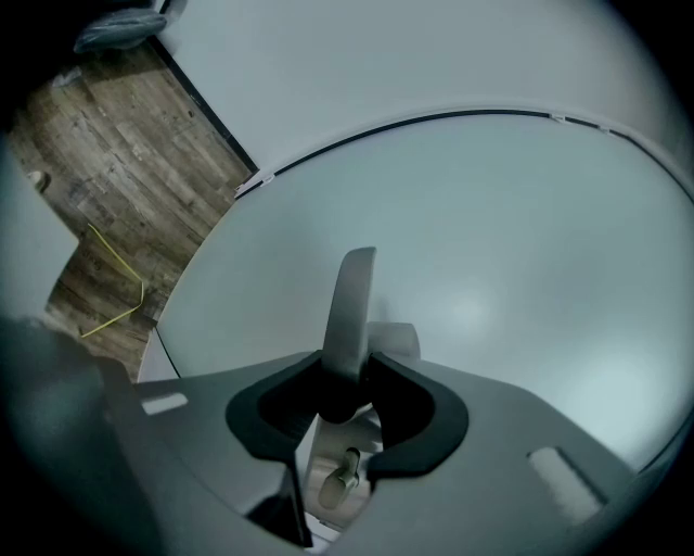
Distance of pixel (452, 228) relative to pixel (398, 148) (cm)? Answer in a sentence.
The actual distance between pixel (398, 148) and pixel (452, 228) is close to 32.0cm.
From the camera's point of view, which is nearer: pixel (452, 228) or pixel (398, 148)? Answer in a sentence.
Between pixel (452, 228) and pixel (398, 148), the one more in the foreground is pixel (452, 228).
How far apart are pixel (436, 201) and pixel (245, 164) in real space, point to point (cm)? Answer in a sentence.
Between pixel (436, 201) and pixel (245, 164), the distance is 121.5cm.
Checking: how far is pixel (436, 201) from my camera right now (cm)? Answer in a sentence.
Relative to the camera, pixel (436, 201) sits at a depth of 21.9cm.
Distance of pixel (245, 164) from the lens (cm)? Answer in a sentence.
Seen from the camera, pixel (245, 164) lies at a depth of 86.4cm.
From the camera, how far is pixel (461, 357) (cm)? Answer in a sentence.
In this image, the depth of pixel (461, 357) is roughly 12.1cm.
